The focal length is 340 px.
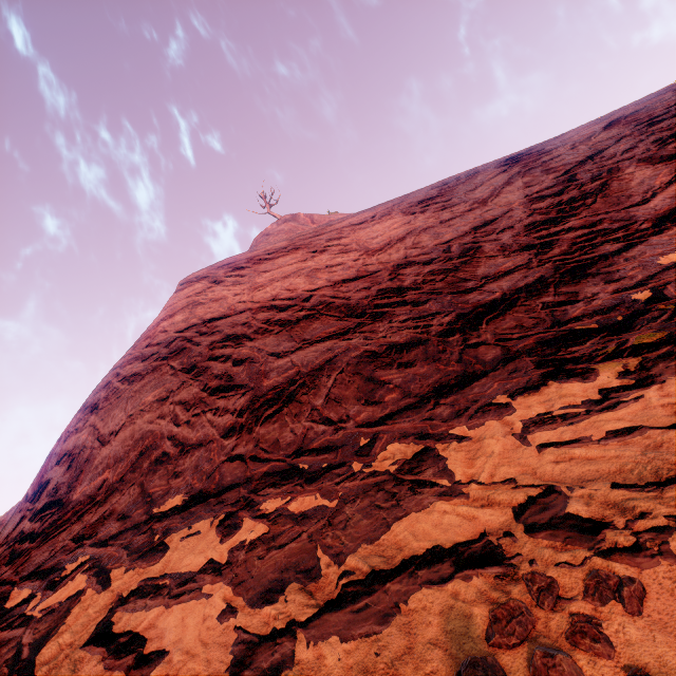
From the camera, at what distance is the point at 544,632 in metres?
1.10

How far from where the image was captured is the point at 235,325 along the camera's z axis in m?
6.83

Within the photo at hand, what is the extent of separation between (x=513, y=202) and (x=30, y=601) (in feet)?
31.4

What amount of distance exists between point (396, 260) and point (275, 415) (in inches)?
183

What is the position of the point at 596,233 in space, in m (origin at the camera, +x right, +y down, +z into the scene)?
(3.86, -1.55, 5.05)

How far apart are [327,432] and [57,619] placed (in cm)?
249

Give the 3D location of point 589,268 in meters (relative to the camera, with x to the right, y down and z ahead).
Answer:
(3.19, -0.87, 4.27)

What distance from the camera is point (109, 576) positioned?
2766 millimetres

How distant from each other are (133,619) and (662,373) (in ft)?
12.2

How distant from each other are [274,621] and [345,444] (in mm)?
1714

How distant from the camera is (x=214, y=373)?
5.41m

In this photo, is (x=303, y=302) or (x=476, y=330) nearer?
(x=476, y=330)

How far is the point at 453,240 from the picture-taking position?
7211 mm

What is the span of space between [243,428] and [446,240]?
5724mm

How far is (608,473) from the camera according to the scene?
1.65 metres

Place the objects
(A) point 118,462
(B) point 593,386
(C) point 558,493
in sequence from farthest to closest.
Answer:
(A) point 118,462 → (B) point 593,386 → (C) point 558,493

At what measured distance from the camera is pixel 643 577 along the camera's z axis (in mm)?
1128

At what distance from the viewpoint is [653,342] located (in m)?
2.57

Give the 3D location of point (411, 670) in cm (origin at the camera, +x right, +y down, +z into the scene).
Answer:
(26, 117, 119)

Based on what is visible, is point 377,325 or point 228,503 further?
point 377,325

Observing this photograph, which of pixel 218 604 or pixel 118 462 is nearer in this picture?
pixel 218 604

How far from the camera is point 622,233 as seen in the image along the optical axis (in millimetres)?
4719

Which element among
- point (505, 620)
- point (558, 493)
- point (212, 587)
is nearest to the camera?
point (505, 620)
